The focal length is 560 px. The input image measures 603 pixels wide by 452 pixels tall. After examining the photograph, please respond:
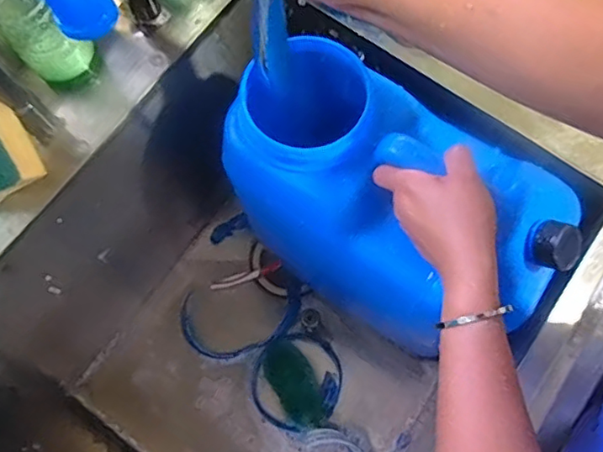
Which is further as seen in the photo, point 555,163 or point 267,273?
point 267,273

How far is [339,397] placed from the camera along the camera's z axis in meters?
0.805

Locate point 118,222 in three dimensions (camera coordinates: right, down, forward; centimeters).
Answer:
(-27.0, -0.5, 84.9)

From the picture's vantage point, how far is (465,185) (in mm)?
424

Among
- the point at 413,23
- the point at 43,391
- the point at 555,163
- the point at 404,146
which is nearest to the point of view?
the point at 413,23

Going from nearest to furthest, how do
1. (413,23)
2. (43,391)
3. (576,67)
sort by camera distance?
(576,67) → (413,23) → (43,391)

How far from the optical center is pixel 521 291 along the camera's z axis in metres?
0.466

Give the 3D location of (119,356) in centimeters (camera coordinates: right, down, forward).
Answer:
(-26.4, 19.1, 83.7)

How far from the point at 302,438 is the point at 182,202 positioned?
387 millimetres

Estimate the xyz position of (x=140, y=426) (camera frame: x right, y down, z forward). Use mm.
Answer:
(-223, 280, 799)

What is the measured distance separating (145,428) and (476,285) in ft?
1.906

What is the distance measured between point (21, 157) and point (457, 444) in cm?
41.5

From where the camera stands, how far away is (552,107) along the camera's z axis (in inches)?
13.82

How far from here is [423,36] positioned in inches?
14.36

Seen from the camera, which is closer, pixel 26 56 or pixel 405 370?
pixel 26 56

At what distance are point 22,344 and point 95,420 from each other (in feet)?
0.499

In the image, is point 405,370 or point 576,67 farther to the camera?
point 405,370

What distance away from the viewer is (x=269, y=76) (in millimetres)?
474

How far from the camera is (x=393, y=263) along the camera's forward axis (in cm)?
50.2

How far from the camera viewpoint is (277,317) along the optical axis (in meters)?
0.843

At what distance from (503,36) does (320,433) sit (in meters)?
0.610

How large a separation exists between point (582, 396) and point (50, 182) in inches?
20.41

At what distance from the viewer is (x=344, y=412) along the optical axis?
0.798 meters
